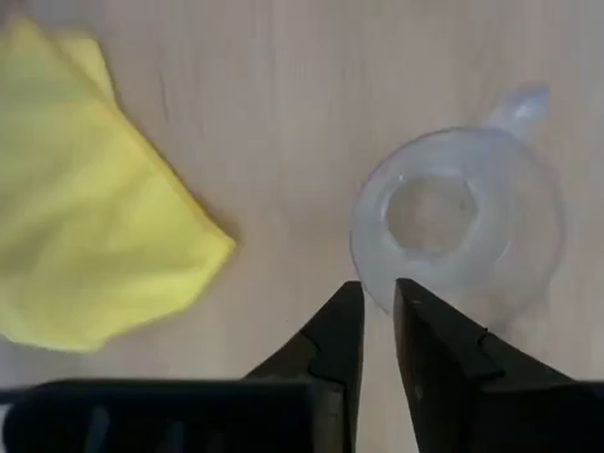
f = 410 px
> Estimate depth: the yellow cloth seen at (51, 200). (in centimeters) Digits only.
22.8
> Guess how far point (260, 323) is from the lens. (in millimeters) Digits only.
241
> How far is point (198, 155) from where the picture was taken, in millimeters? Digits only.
236
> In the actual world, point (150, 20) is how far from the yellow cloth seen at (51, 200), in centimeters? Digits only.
11.2
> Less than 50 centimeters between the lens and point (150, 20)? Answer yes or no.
yes
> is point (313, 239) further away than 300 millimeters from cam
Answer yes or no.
no
